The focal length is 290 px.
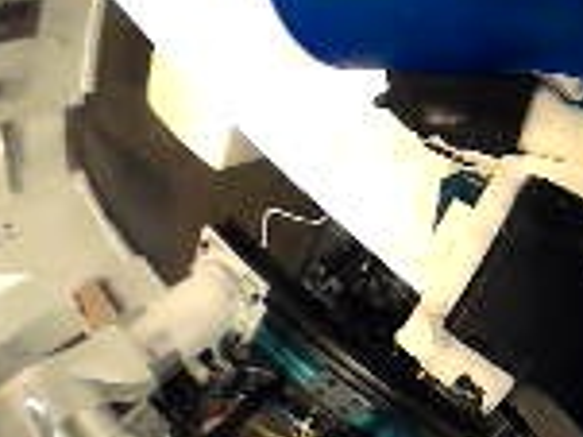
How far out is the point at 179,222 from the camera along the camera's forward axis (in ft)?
6.390

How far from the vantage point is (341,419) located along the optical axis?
432mm

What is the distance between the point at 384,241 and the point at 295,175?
143 millimetres

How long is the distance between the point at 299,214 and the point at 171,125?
60.4 cm

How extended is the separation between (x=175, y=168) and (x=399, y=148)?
1.721 metres

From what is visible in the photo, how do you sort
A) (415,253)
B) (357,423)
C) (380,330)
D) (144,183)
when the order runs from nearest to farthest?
1. (415,253)
2. (357,423)
3. (380,330)
4. (144,183)

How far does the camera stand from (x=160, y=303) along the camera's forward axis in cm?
37.8

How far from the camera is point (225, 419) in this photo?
14.20 inches

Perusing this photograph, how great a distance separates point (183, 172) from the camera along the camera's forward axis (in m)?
1.733

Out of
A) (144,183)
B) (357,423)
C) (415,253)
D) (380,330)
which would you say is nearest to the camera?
(415,253)

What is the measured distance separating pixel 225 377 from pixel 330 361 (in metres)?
0.266

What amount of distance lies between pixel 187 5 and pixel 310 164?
0.382 meters

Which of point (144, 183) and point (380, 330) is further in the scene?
point (144, 183)

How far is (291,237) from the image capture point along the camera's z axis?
4.330 feet

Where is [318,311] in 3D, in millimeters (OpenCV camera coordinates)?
(32, 123, 383)

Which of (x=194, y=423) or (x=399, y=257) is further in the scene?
(x=194, y=423)

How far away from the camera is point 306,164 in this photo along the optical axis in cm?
36.9

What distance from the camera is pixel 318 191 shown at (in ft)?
1.214

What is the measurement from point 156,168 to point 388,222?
6.423 ft

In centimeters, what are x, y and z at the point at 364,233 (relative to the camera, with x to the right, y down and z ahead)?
(8.6, 1.9, 34.4)

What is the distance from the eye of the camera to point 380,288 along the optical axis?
2.447ft

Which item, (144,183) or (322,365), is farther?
(144,183)

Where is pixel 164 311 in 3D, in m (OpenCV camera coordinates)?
(-0.166, 0.113, 0.366)
